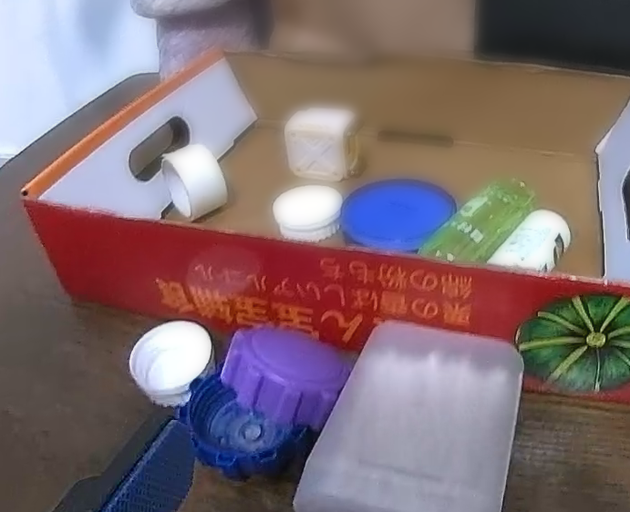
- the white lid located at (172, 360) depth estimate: 246 mm
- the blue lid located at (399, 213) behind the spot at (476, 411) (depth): 134 mm
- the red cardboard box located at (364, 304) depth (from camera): 221 mm
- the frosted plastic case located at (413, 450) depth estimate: 165 mm
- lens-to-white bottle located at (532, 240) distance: 258 mm
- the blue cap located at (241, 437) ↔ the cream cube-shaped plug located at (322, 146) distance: 204 mm
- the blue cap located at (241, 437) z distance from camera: 224 mm
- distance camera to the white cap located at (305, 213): 322 mm
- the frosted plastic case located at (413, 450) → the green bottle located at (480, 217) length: 148 mm
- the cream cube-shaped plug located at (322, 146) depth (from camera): 361 mm
